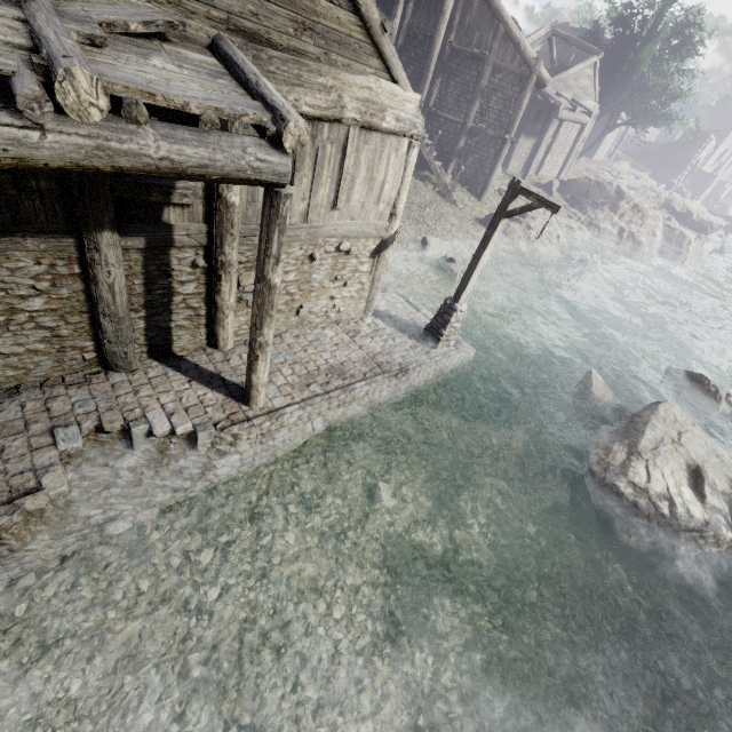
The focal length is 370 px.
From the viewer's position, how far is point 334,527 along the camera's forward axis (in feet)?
25.1

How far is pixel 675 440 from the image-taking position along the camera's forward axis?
10.3 metres

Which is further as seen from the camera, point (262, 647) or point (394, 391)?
point (394, 391)

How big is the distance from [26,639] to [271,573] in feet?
11.5

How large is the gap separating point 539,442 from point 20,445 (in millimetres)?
12139

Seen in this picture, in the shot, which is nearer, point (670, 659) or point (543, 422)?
point (670, 659)

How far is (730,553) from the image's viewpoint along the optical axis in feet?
28.4

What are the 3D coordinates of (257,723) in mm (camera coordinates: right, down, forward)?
(-1565, 5177, 5301)

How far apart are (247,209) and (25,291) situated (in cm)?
394

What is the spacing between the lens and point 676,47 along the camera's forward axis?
102 feet

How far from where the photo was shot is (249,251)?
26.2 feet

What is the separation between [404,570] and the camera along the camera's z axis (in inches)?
292

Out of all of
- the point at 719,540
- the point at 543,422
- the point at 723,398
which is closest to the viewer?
the point at 719,540

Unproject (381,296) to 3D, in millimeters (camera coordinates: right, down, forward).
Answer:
(566, -2536, 13414)

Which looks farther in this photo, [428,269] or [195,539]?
[428,269]

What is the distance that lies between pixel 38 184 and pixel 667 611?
46.7 ft

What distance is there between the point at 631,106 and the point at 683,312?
2294 centimetres

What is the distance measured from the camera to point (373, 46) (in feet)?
22.6

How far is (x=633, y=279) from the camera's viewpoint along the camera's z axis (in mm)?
25062

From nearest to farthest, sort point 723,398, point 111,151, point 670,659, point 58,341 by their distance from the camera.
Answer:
point 111,151 → point 58,341 → point 670,659 → point 723,398

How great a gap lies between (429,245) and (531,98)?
18.3m

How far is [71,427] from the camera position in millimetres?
6355

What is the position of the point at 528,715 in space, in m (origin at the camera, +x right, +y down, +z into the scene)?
(2.75, 5.89, 6.17)
